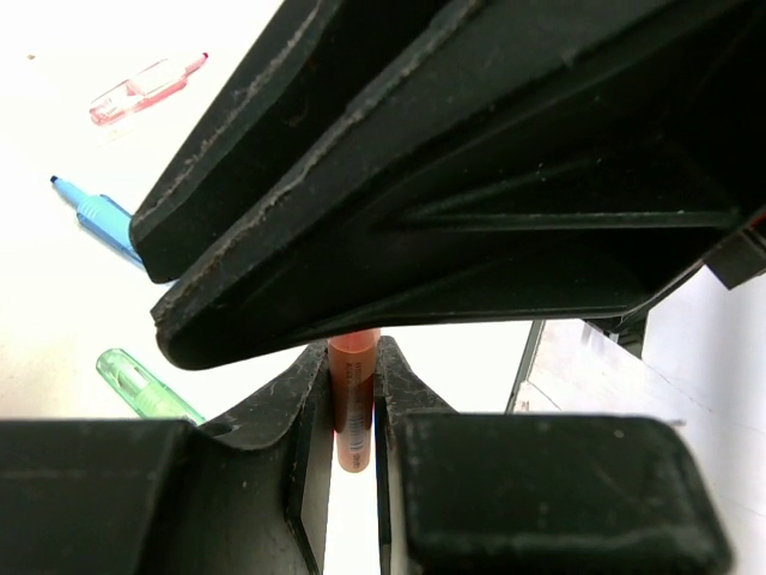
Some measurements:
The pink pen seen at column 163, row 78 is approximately 2.7cm in width.
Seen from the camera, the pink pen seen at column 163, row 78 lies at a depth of 39.0cm.
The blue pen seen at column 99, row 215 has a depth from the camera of 33.3cm.
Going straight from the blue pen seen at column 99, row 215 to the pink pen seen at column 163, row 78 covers 13.8cm.
